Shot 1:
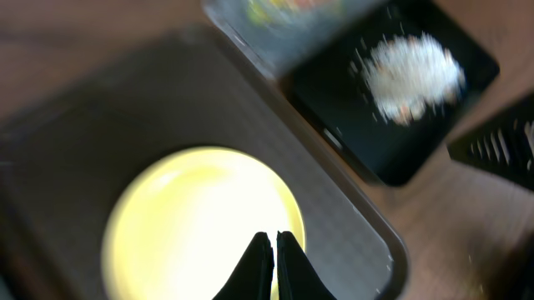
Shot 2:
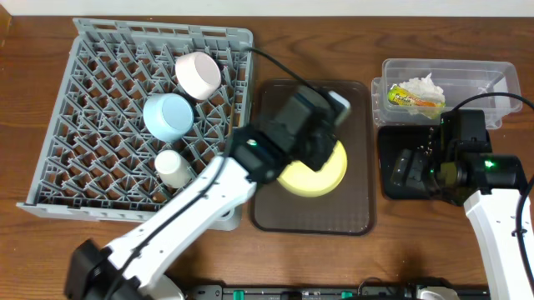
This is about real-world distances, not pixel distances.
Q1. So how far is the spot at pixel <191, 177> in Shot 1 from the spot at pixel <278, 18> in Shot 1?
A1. 23.2 cm

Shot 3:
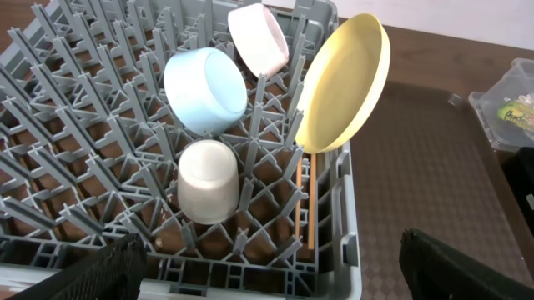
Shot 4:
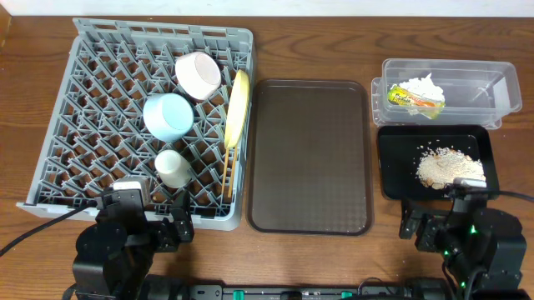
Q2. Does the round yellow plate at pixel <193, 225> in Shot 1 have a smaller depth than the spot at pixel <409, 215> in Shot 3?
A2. yes

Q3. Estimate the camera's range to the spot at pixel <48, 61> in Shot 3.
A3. 43.4 cm

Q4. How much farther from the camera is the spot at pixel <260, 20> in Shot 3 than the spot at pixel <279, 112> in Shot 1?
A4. 5.7 cm

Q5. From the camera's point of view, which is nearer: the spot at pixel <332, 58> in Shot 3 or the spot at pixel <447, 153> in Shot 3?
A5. the spot at pixel <332, 58> in Shot 3

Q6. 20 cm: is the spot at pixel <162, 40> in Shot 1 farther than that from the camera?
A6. yes

